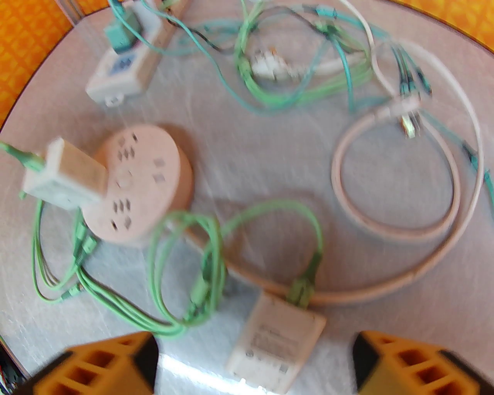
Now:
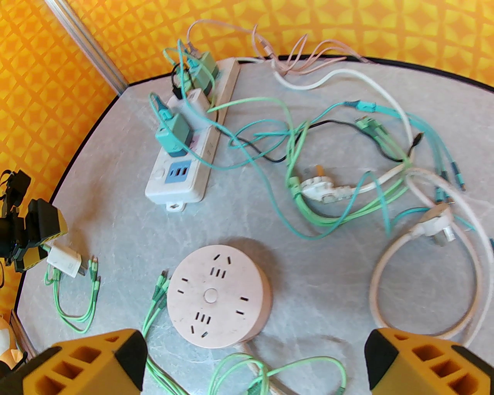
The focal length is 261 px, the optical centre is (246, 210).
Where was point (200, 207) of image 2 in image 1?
[141, 98]
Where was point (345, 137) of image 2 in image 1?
[302, 34]
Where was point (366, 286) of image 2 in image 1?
[328, 165]
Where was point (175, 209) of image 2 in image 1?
[115, 103]
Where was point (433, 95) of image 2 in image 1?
[398, 18]
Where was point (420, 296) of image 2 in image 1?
[393, 185]
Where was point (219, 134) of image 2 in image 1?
[170, 33]
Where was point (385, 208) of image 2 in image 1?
[345, 90]
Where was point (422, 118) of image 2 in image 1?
[385, 29]
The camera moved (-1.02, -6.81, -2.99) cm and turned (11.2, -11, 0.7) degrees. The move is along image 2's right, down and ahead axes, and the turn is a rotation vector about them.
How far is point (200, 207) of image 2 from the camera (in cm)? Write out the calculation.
Same point in image 1: (141, 98)
Lens distortion: too large to triangulate
Depth by eye ≈ 31.8 cm
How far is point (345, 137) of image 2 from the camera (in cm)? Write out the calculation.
Same point in image 1: (302, 34)
Lens distortion: too large to triangulate
Depth by eye ≈ 29.4 cm
